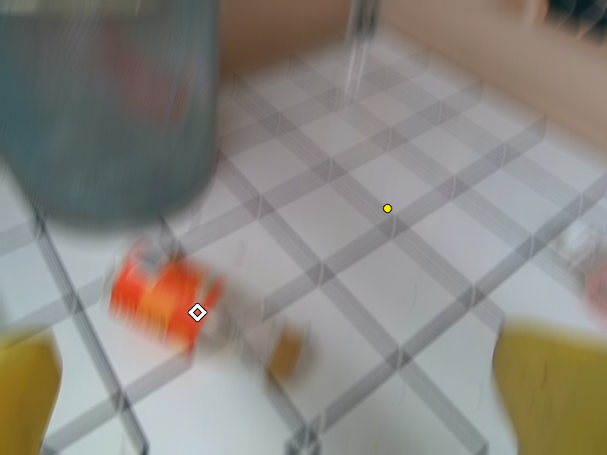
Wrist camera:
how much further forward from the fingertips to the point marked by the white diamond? 18.4 cm.
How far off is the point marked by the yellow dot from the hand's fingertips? 40.7 cm.
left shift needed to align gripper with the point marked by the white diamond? Yep.
